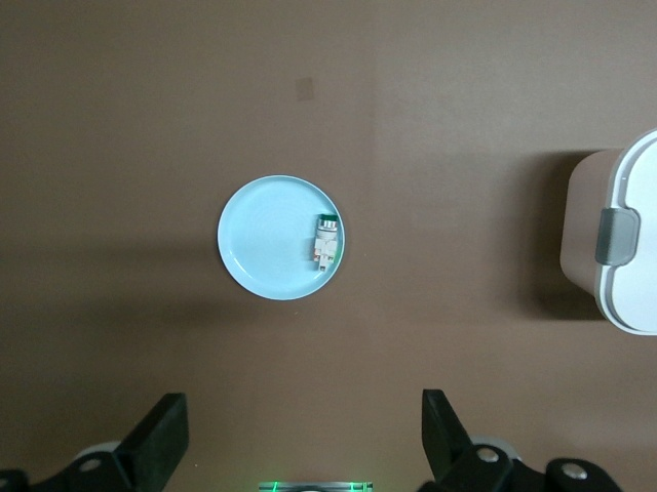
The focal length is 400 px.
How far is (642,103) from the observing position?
55.4 cm

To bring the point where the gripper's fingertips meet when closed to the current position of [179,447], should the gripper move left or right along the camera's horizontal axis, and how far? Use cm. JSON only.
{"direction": "left", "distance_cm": 4.5}

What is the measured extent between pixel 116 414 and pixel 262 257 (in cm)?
37.1

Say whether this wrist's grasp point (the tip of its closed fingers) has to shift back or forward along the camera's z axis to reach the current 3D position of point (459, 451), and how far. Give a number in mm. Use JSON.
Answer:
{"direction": "back", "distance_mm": 52}

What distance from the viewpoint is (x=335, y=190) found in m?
0.58

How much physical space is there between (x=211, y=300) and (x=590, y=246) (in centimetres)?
52.7

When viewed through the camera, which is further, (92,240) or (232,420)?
(232,420)

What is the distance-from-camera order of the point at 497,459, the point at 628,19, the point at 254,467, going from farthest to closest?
the point at 254,467 → the point at 628,19 → the point at 497,459

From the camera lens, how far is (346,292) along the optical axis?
0.61 m

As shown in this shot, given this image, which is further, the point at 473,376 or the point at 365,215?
the point at 473,376

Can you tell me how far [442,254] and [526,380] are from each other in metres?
0.26

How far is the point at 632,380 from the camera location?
2.090 ft

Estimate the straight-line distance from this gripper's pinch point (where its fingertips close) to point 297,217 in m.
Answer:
0.44

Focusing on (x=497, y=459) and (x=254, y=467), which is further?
(x=254, y=467)

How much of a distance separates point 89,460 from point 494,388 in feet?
2.14

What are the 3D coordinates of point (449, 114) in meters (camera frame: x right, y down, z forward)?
(0.165, -0.192, 0.559)

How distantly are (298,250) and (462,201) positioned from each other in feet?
0.83

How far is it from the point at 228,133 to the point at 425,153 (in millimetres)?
283

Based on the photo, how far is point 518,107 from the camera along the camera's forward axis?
0.56 m

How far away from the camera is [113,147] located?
0.57 m

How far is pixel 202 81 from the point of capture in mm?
553

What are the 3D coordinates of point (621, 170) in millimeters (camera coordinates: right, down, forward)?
(316, -87, 430)

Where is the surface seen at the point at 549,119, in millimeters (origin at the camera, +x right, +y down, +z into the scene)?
(309, -186, 559)

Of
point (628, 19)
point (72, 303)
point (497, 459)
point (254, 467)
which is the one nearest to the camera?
point (497, 459)

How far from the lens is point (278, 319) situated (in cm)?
62.2

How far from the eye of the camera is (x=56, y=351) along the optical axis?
2.083 ft

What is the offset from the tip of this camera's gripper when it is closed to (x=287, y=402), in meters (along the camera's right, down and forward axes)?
(-0.062, 0.187, 0.486)
